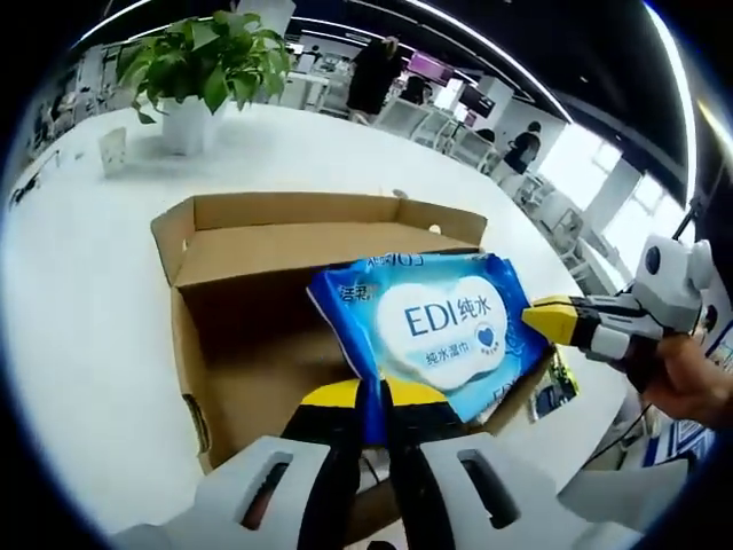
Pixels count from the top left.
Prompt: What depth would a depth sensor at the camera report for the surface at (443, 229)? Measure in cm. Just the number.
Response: 30.9

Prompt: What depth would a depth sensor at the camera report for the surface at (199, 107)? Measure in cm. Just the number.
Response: 26.7

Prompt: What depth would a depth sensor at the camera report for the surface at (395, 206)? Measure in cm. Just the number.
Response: 36.7

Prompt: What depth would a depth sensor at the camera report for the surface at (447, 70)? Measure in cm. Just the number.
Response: 232.4

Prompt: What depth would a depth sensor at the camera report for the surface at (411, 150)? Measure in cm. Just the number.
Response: 81.4

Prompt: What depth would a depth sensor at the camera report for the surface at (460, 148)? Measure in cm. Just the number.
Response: 278.6

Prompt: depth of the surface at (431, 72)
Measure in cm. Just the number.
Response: 232.8

